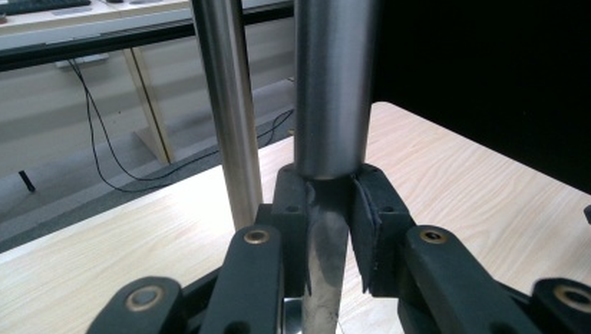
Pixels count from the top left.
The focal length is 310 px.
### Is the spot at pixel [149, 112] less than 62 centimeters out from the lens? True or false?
false

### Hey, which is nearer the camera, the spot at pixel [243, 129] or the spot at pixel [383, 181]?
spot at pixel [383, 181]

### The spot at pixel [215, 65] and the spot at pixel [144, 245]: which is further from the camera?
spot at pixel [144, 245]

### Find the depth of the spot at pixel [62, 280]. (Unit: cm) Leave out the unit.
37.4

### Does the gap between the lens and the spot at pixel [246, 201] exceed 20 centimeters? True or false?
false

